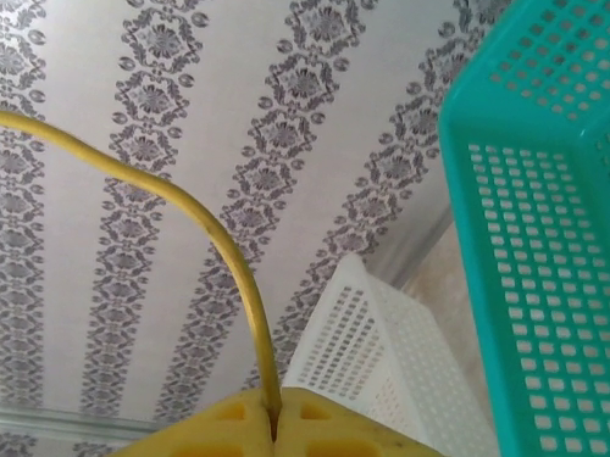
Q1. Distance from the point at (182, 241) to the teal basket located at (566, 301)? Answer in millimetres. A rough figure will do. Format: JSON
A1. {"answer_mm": 425}

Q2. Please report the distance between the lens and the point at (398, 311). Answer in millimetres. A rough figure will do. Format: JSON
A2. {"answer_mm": 456}

